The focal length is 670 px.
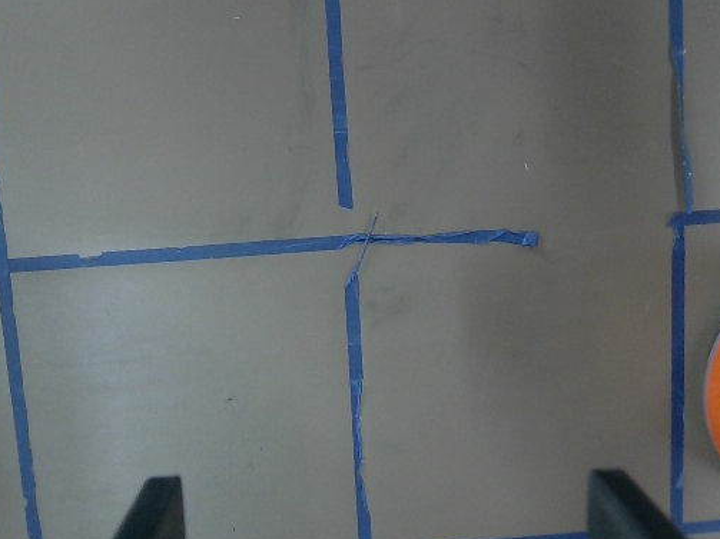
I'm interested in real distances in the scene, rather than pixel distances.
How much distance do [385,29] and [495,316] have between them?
0.22 meters

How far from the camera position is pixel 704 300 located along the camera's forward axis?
50.1 cm

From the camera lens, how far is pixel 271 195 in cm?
46.8

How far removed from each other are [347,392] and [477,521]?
5.63 inches

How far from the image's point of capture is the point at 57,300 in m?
0.47

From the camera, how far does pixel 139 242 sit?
46.7cm

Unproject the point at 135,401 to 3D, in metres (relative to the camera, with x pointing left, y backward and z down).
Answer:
(0.165, -0.486, 0.097)

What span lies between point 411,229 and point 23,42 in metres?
0.30

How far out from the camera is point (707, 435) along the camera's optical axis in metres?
0.52

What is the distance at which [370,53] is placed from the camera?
45.6 cm

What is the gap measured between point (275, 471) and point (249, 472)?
0.02 metres

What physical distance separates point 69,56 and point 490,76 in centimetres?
29.0

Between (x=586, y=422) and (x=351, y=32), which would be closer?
(x=351, y=32)

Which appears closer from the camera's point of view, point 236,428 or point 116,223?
point 116,223

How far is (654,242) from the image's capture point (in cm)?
49.2

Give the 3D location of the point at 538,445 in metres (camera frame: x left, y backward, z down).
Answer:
(-0.134, -0.511, 0.132)

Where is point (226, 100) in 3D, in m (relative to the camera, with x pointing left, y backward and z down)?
(0.092, -0.455, -0.117)

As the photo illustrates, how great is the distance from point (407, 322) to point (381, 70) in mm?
180

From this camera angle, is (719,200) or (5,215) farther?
(719,200)

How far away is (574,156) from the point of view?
47.8 centimetres

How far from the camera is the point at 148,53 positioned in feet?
1.46
